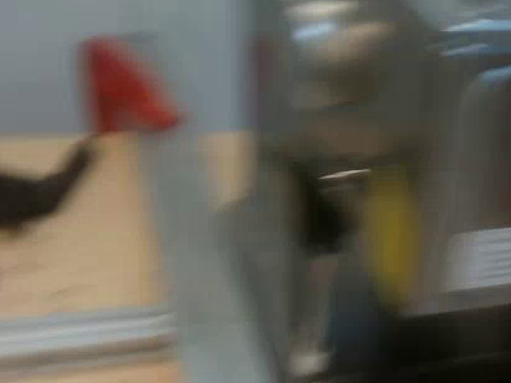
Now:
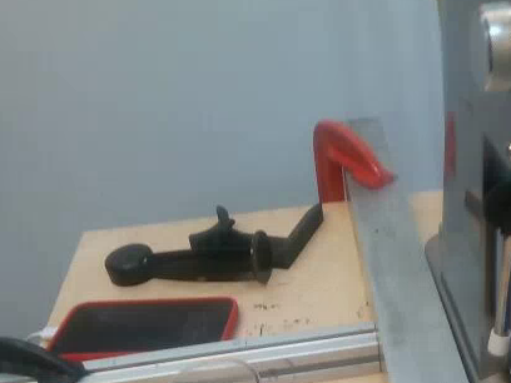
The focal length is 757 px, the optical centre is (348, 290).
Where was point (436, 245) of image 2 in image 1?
[238, 215]
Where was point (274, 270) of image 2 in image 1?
[34, 219]
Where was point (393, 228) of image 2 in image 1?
[185, 185]
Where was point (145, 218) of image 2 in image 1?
out of view
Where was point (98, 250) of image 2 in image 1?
out of view
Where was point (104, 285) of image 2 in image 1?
out of view
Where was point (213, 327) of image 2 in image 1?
out of view
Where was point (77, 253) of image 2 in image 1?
out of view
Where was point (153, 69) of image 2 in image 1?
out of view
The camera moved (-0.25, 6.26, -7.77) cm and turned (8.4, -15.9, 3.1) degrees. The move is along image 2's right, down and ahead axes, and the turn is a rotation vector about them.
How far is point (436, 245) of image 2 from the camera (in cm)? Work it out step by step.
Match in image 1: (238, 215)
Lens distortion: small
Corrected for the turn = (238, 215) rotated by (-8.4, 15.9, -3.1) degrees = (449, 327)
Disparity in y = 327 - 245 = 82 px
Pixels from centre = 327 - 290 = 37 px
Depth = (focal length * move down - pixels from centre * move ahead) / disparity = (757 * 6.26 - 37 * (-7.77)) / 82 = (4738.82 - (-287.49)) / 82 = 5026.31 / 82 = 61.3 cm
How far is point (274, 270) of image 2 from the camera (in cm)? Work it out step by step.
Match in image 1: (34, 219)
Lens distortion: small
Corrected for the turn = (34, 219) rotated by (-8.4, 15.9, -3.1) degrees = (260, 342)
Disparity in y = 342 - 270 = 72 px
Pixels from centre = 342 - 290 = 52 px
Depth = (focal length * move down - pixels from centre * move ahead) / disparity = (757 * 6.26 - 52 * (-7.77)) / 72 = (4738.82 - (-404.04)) / 72 = 5142.86 / 72 = 71.4 cm
